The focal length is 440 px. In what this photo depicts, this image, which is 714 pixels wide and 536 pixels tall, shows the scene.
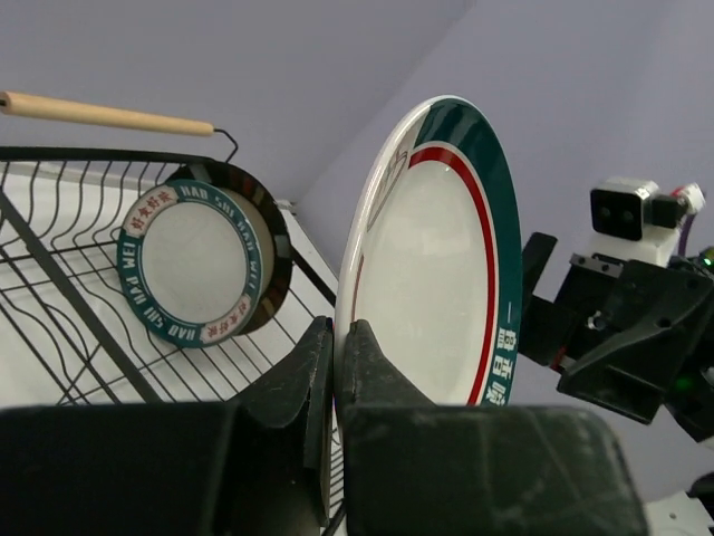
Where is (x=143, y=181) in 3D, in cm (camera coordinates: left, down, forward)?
(35.6, -15.2, 71.2)

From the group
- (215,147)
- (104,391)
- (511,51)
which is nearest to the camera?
(104,391)

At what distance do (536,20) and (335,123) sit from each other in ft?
1.416

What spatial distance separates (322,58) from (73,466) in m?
0.812

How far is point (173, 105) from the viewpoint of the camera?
0.645m

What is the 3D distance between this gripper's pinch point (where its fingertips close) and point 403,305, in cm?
6.3

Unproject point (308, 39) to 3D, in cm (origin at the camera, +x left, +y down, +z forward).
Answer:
(8.3, -37.5, 69.2)

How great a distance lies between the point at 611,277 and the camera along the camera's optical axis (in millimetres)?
330

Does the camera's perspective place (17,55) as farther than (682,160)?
No

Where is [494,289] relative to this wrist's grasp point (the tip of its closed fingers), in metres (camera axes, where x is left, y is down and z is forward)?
(-0.090, -0.007, 0.124)

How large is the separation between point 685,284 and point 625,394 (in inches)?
3.31

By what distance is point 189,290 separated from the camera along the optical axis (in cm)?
53.1

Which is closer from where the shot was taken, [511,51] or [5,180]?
[5,180]

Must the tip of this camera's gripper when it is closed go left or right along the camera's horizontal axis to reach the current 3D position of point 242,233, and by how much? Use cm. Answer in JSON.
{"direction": "left", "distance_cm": 12.7}

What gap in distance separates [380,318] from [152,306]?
1.431ft

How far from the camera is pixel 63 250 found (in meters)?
0.523

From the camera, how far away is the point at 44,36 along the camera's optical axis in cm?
47.8

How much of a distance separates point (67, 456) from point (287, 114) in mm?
840

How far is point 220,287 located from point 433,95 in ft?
2.137

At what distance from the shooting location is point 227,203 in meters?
0.492

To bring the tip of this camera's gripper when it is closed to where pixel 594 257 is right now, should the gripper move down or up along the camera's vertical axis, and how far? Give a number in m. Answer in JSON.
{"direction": "up", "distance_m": 0.030}

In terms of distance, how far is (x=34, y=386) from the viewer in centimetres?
40.6

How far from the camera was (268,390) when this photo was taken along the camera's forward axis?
0.083 m

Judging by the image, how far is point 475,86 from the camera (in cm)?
87.9

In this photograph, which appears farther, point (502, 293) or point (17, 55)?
point (17, 55)

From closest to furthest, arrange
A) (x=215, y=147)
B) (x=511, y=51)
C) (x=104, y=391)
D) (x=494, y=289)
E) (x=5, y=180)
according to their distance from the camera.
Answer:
(x=494, y=289), (x=104, y=391), (x=5, y=180), (x=215, y=147), (x=511, y=51)

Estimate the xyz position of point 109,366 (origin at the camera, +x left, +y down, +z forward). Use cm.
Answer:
(27.3, 10.1, 47.1)
